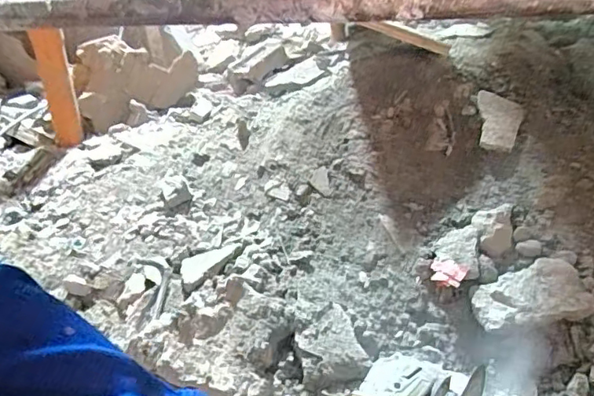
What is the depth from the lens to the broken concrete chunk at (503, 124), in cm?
87.4
